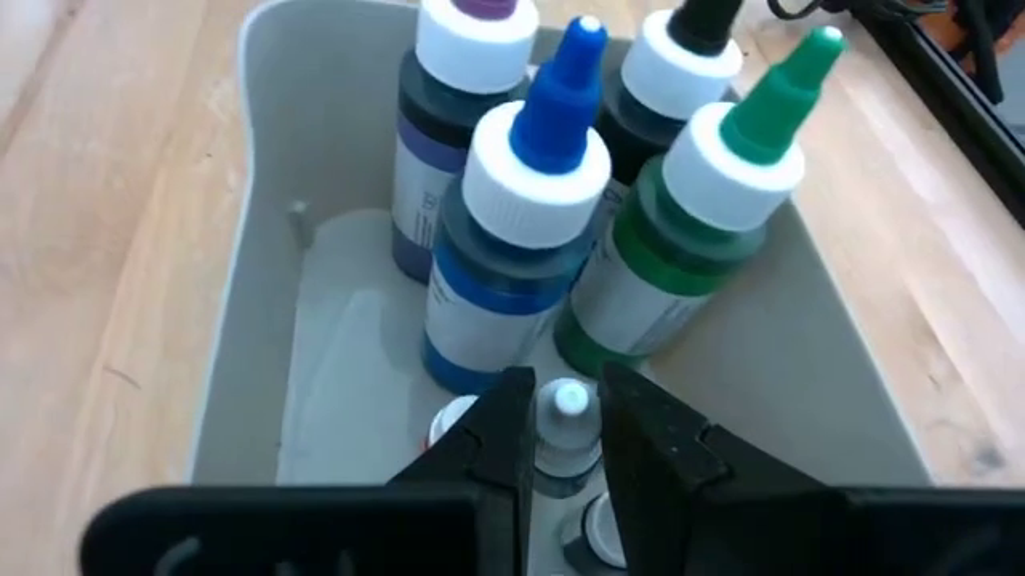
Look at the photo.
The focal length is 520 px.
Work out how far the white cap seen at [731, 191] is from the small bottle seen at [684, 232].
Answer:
1.5 cm
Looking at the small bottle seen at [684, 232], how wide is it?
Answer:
3.1 cm
